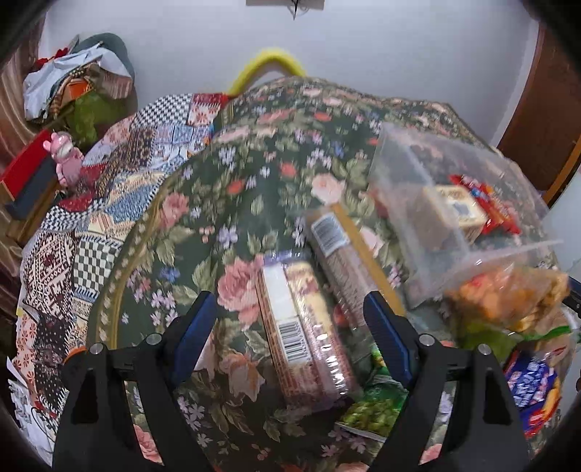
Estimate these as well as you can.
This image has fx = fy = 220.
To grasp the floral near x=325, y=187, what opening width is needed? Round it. About 4cm across.
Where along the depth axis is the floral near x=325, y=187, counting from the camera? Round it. It's about 24cm away.
